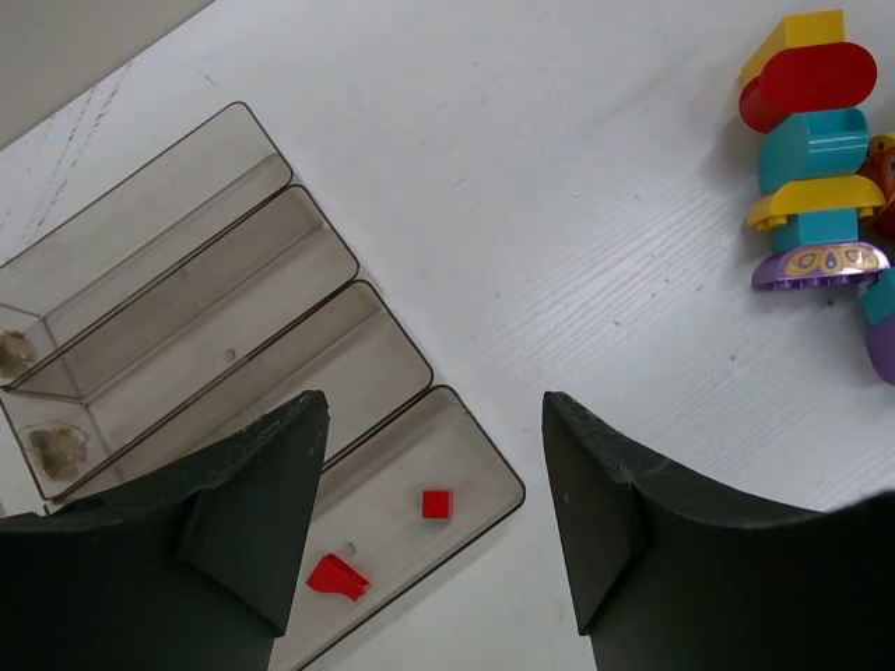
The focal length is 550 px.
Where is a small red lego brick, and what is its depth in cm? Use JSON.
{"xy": [330, 576], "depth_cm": 32.4}
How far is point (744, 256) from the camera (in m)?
0.350
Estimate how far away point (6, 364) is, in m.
0.356
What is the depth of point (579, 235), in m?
0.369
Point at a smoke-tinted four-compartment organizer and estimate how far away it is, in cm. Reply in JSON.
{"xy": [197, 299], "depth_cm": 39.6}
